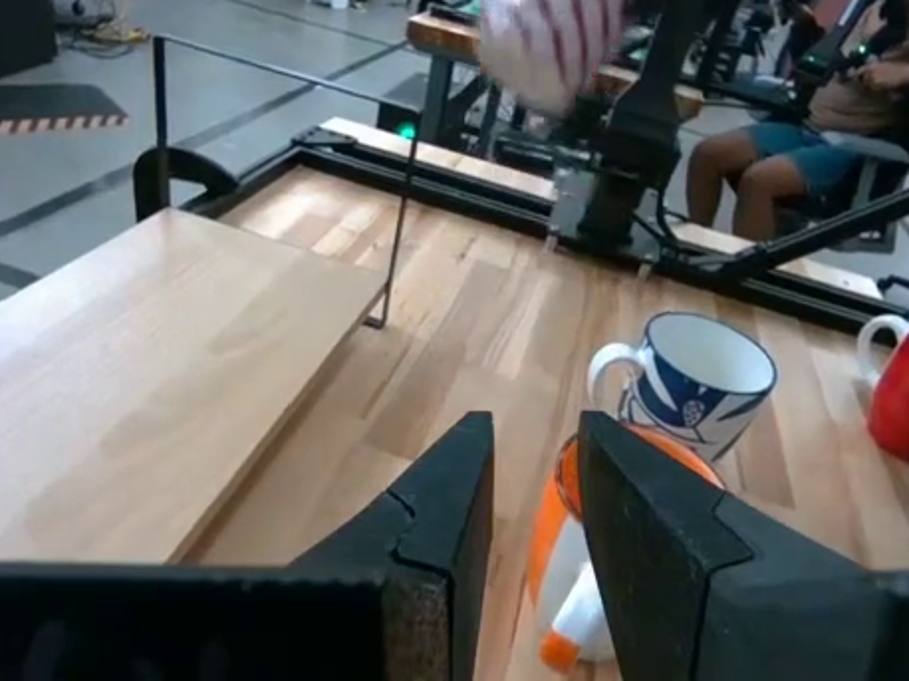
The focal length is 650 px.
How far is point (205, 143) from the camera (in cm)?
267.7
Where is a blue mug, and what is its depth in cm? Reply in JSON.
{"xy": [699, 409], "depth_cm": 38.3}
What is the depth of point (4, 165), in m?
2.176
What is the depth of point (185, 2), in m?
4.348
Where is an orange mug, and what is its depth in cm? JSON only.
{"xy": [574, 638], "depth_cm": 26.0}
